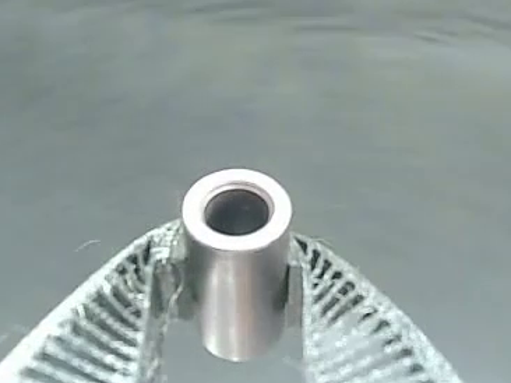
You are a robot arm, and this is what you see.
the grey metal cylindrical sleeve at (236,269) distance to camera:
11 cm
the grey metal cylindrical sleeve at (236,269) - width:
2 cm
